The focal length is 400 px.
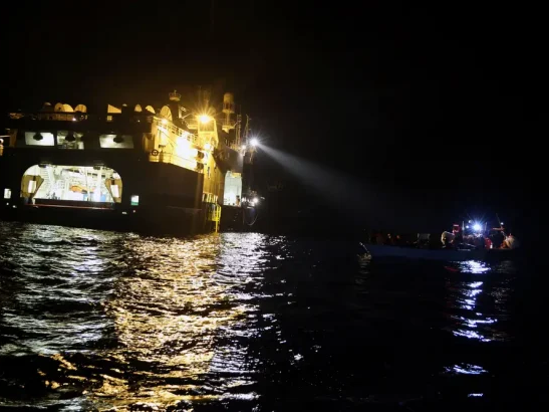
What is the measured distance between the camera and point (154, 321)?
21.4 feet

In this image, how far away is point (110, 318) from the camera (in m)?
6.55

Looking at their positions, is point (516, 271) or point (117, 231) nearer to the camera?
point (516, 271)

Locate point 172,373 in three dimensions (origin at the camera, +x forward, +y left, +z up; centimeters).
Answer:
(448, 113, -185)

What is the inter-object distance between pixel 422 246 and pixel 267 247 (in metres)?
9.69

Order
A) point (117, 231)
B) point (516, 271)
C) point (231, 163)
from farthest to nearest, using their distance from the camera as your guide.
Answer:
1. point (231, 163)
2. point (117, 231)
3. point (516, 271)

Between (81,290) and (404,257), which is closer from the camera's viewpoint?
(81,290)

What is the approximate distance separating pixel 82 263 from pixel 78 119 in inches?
962

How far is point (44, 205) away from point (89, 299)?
26.0 m

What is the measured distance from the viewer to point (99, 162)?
3154 centimetres

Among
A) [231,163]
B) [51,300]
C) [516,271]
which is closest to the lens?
[51,300]

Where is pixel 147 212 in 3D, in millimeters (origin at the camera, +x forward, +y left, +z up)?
(30442, 9581, -490)

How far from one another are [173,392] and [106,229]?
2789cm

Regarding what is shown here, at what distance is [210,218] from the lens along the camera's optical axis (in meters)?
45.0

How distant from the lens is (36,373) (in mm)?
4236

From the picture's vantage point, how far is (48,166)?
32.1 meters

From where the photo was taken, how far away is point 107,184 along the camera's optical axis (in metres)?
32.9

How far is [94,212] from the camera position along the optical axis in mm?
29675

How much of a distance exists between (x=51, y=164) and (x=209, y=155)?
16976 mm

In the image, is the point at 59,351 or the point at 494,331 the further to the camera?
the point at 494,331

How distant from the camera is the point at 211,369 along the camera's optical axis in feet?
15.3

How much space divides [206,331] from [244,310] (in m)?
1.74

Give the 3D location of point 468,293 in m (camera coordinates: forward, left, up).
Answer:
(12.59, -6.06, -2.75)
